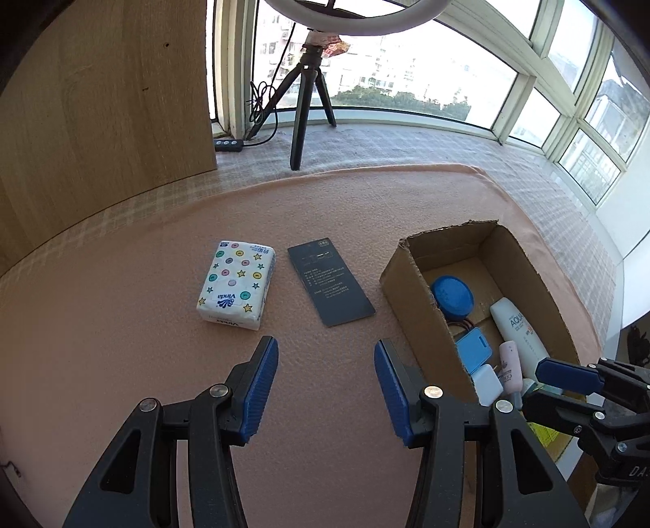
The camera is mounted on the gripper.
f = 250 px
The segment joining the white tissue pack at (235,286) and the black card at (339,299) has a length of 9.7 centimetres.
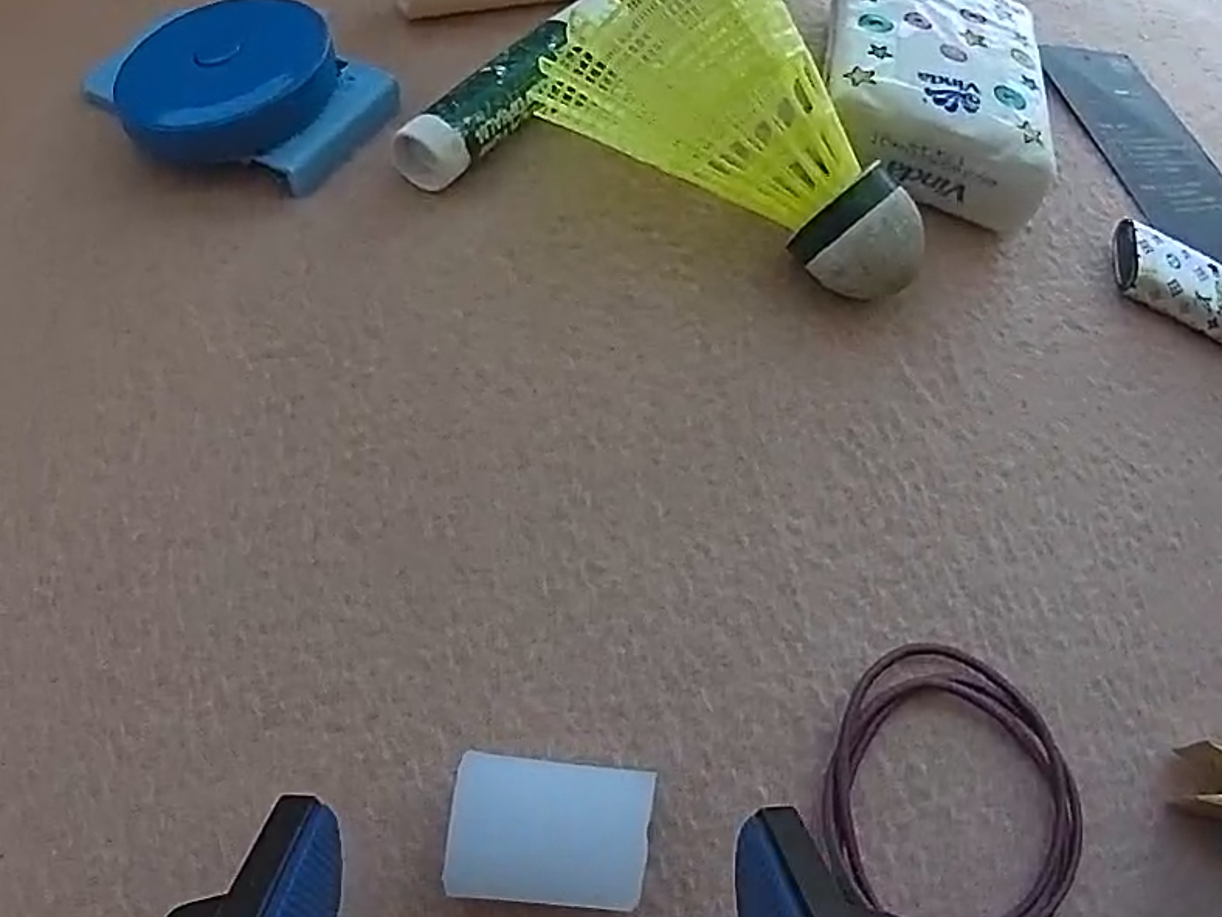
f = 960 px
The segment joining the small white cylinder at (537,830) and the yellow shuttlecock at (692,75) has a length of 13.3 centimetres.
